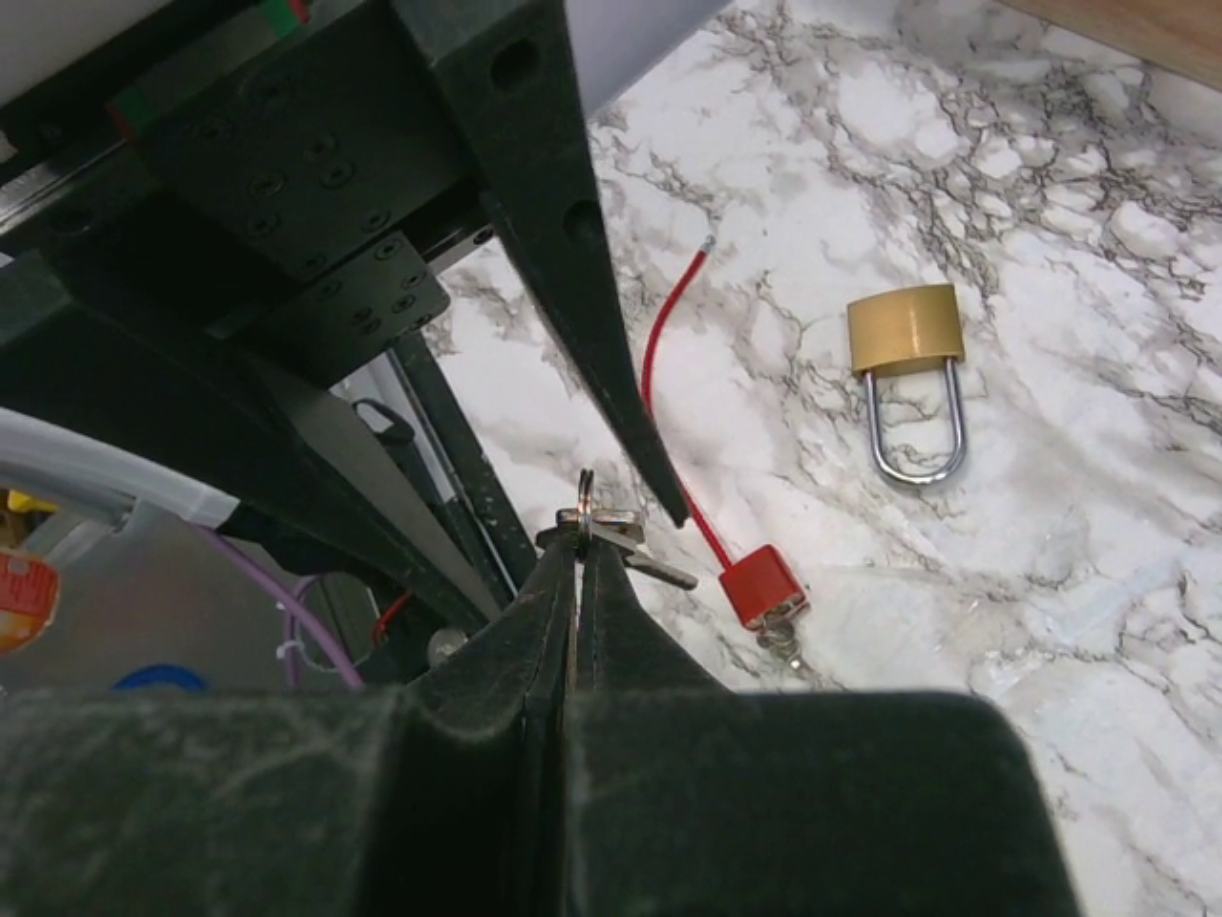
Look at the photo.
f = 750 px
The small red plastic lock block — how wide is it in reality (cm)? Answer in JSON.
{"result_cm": 3.4}
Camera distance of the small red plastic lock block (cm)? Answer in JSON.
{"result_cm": 37.4}
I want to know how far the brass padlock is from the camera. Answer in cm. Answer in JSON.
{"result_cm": 39.9}
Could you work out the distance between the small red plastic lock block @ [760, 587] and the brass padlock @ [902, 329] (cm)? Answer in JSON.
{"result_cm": 15.7}
